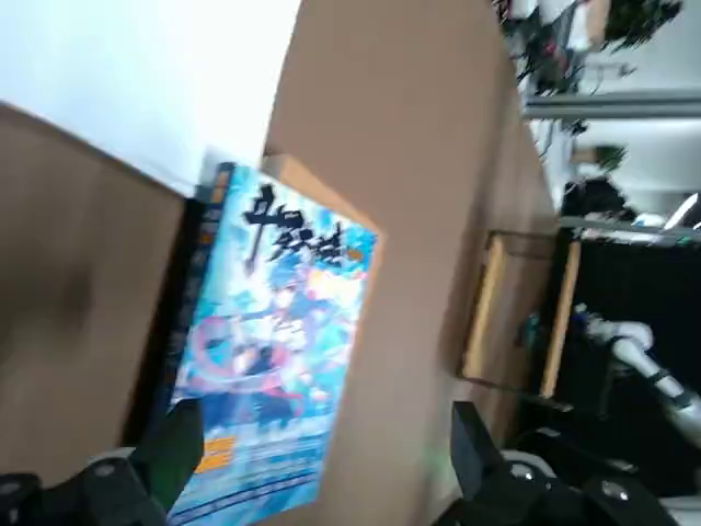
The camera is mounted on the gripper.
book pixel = x=273, y=362
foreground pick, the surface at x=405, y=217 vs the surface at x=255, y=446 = surface at x=255, y=446
